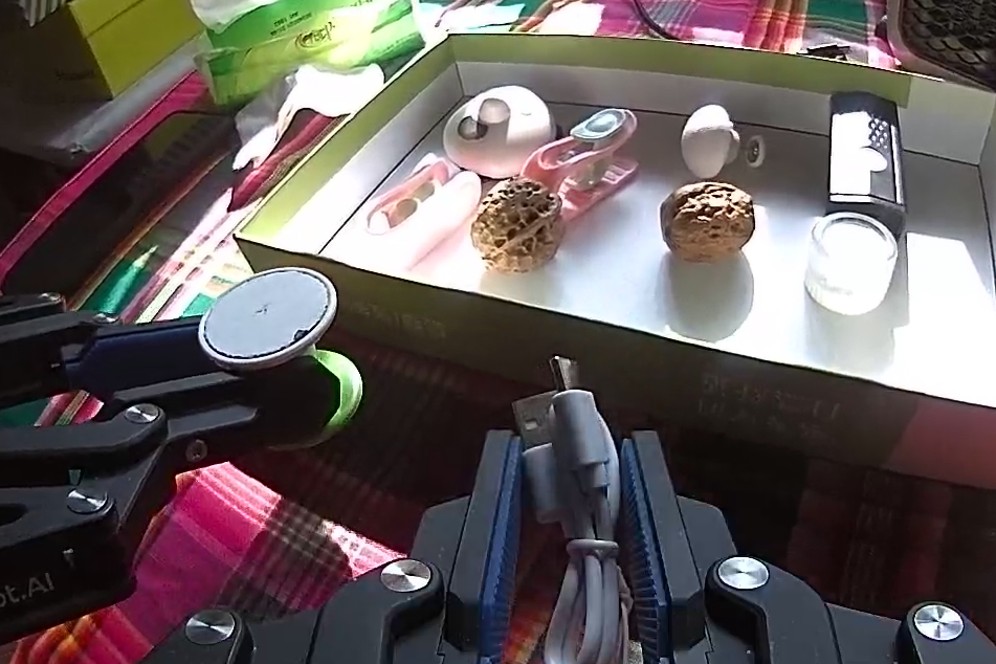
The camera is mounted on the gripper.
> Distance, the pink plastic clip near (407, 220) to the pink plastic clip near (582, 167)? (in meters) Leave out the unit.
0.062
